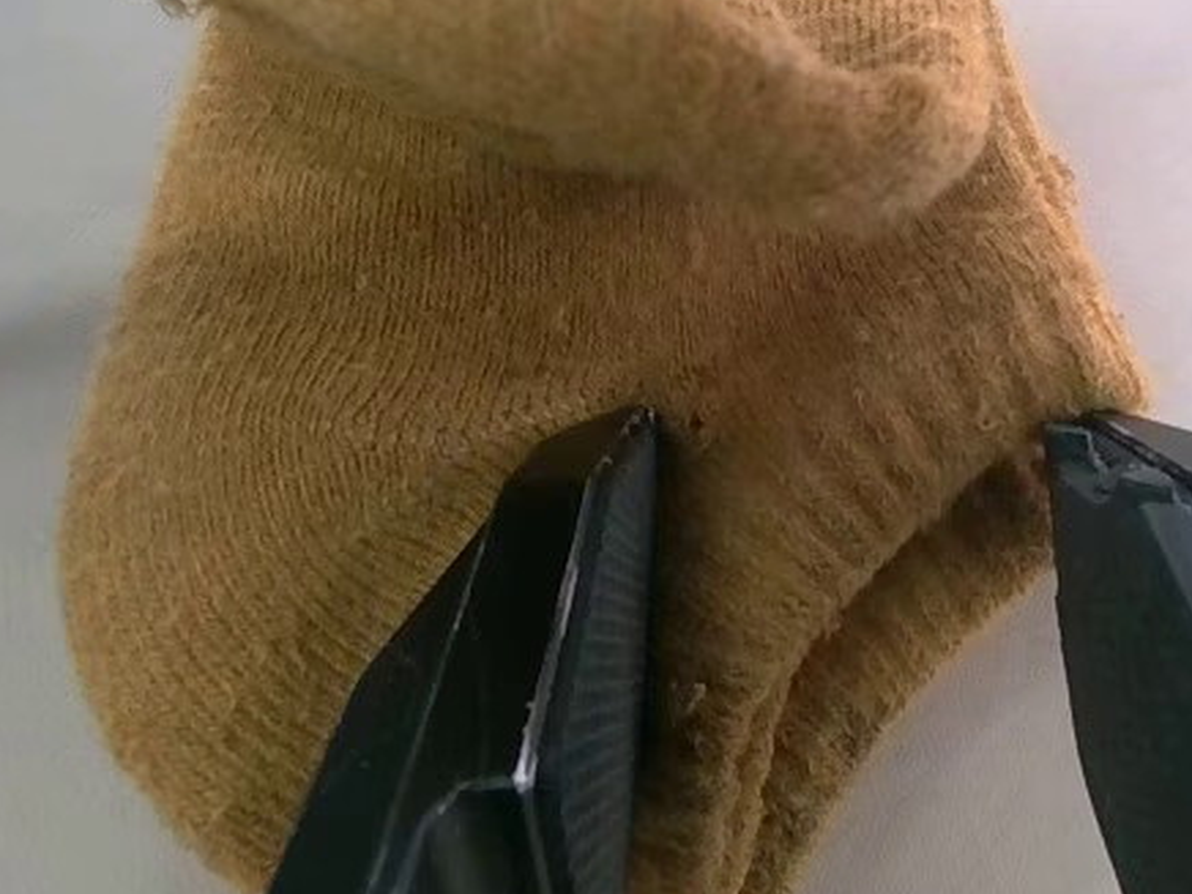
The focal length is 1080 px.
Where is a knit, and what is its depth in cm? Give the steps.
Position in the image: (575, 222)
Endpoints: (101, 373), (1103, 286)
Apparent size = √((1103 − 101)² + (373 − 286)²) = 1006 px
Physical size ≈ 8.9 cm
Depth = focal length × physical size / apparent size = 1080 × 8.9 / 1006 = 9.6 cm
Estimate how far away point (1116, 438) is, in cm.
8.4
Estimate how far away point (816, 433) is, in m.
0.092
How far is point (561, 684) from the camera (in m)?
0.064
